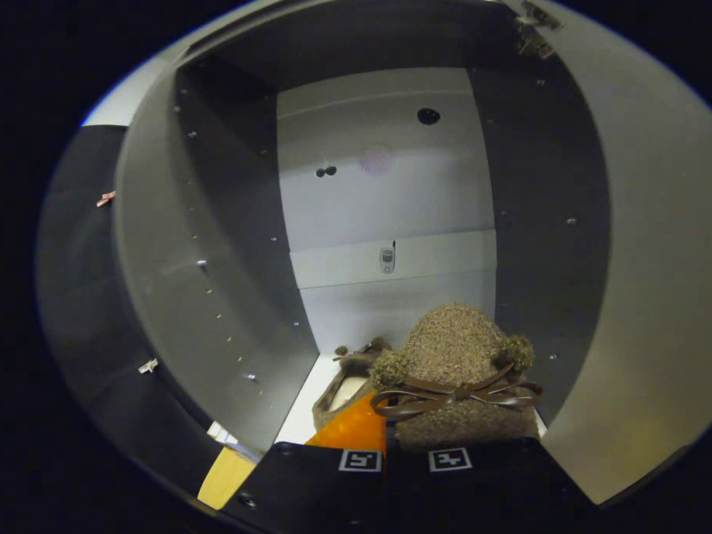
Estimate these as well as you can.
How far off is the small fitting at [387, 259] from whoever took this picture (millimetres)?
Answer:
Approximately 385 millimetres.
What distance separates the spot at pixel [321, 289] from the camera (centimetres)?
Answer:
Depth: 42.0 centimetres.
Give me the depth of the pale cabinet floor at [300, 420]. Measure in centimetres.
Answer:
About 27.5 centimetres from the camera.
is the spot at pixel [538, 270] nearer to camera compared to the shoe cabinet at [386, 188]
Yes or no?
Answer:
yes
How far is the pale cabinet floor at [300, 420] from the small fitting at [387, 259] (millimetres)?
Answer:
My estimate is 297 millimetres.
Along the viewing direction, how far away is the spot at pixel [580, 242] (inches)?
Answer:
5.4 inches from the camera.
